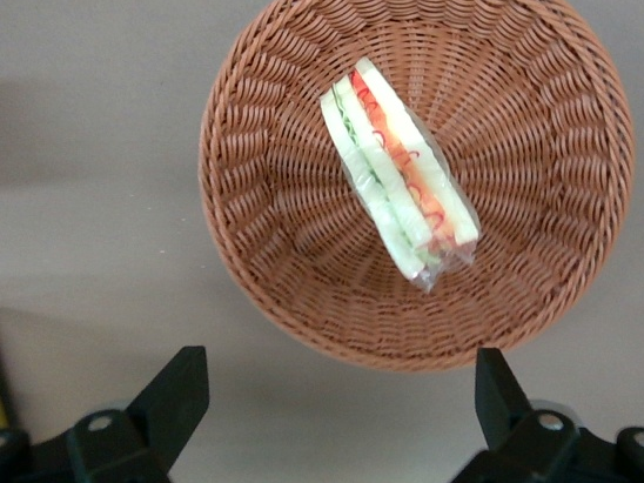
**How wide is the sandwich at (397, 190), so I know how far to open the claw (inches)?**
That'd be about 2.1 in.

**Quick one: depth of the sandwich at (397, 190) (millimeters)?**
257 mm.

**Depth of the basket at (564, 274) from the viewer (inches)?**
Maybe 12.9 in.

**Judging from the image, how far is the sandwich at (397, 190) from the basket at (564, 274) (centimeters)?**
About 15.4 cm, straight-line.

